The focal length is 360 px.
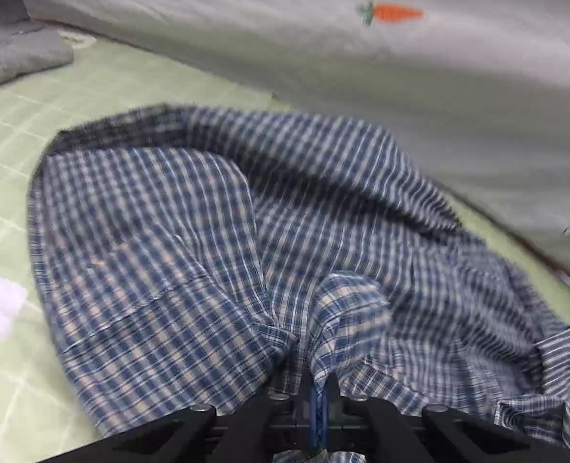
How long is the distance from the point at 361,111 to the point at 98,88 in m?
0.32

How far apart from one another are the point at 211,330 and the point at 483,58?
1.379 feet

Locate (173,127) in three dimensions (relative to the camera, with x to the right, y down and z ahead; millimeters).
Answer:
(-89, -85, 272)

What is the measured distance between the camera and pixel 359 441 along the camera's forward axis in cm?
8.7

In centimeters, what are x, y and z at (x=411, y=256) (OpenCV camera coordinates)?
(10.3, 1.9, 28.4)

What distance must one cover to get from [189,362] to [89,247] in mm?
102

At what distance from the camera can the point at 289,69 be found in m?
0.43

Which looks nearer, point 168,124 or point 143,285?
point 143,285

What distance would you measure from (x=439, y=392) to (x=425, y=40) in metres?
0.38

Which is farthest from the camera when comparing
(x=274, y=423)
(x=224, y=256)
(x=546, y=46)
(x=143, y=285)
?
(x=546, y=46)

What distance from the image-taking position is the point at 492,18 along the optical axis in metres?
0.32

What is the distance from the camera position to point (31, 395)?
15.2cm

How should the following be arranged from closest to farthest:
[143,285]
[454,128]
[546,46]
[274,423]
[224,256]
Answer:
[274,423] < [143,285] < [224,256] < [546,46] < [454,128]

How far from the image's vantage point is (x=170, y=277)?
0.20 m

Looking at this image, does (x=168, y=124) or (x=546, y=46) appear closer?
(x=168, y=124)

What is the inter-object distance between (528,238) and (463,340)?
327 millimetres

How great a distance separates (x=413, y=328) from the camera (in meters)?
0.27

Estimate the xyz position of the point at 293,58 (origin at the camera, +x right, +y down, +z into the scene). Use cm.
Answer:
(0.6, -21.8, 41.6)

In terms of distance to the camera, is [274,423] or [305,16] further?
[305,16]

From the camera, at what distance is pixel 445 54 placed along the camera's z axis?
0.37 m

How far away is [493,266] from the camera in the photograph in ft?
1.03

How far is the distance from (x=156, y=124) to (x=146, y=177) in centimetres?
5.3

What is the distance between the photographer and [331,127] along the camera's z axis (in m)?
0.29
